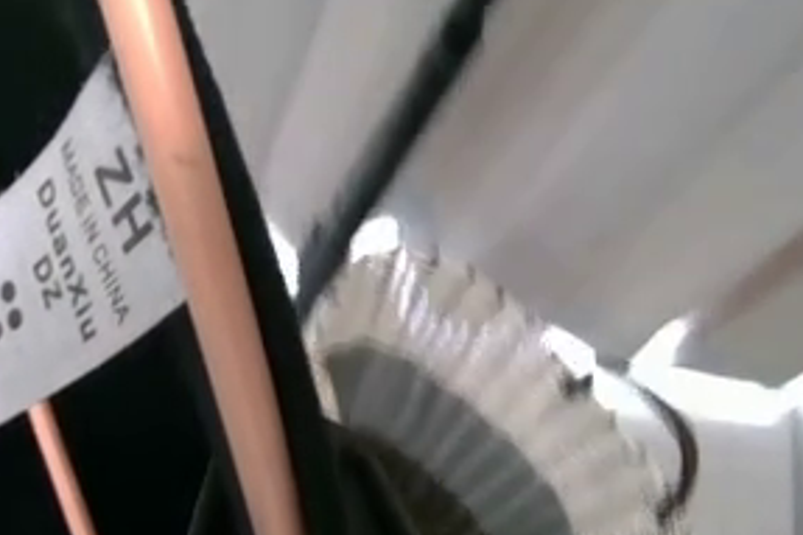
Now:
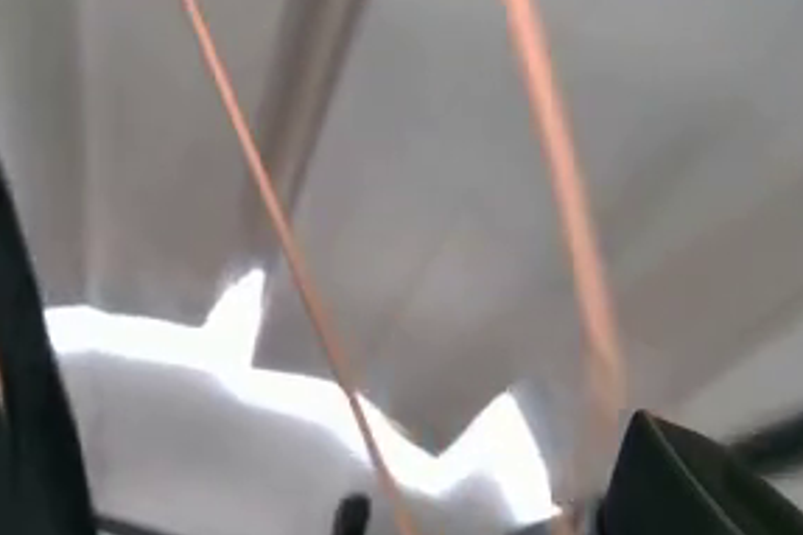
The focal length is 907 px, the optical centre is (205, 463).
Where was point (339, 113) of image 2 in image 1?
out of view
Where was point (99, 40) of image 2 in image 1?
out of view
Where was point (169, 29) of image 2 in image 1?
out of view
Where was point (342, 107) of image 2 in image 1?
out of view
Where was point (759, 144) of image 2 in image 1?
out of view
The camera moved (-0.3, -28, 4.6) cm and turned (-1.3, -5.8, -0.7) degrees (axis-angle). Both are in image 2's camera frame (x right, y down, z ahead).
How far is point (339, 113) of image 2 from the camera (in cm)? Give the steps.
In image 1: out of view, so can't triangulate
Depth: about 82.6 cm
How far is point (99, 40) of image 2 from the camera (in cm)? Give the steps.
In image 1: out of view, so can't triangulate
Depth: about 80.9 cm
